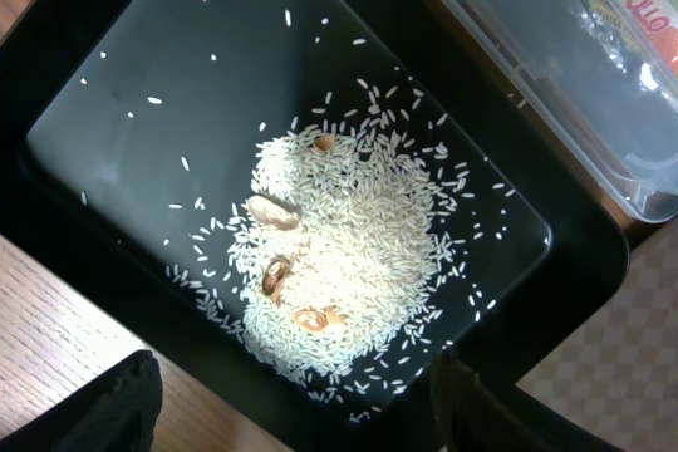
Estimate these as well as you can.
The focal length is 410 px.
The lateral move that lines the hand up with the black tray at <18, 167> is 13.6 centimetres to the left.
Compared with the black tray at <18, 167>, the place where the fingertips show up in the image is lower.
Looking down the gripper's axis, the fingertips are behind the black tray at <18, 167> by 12.1 centimetres.
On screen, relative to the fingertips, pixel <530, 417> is lower.
